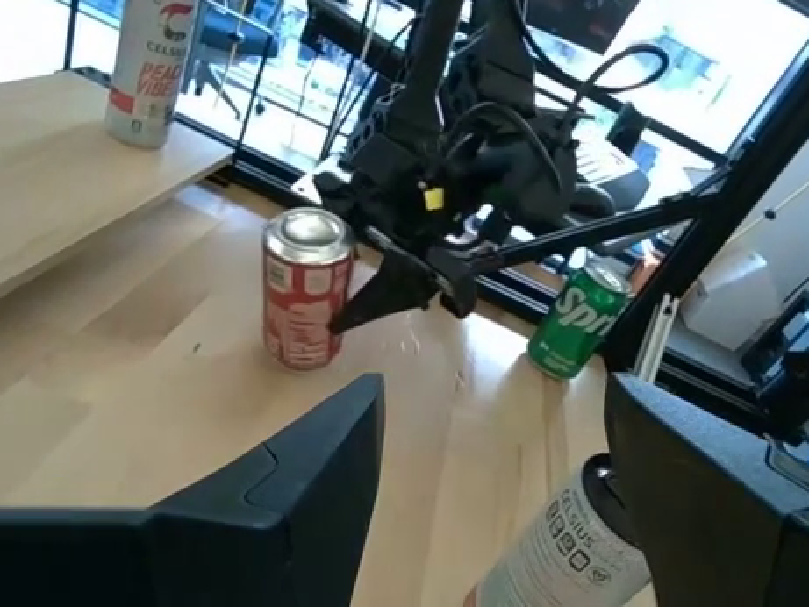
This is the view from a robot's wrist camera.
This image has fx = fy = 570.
Aiming the tool tip at the white can at (572,565) without moving forward requires 4.9 cm to the right and 14.6 cm down.
Ignoring sideways offset, the white can at (572,565) is ahead of the fingertips along the tool axis by 10.2 cm.
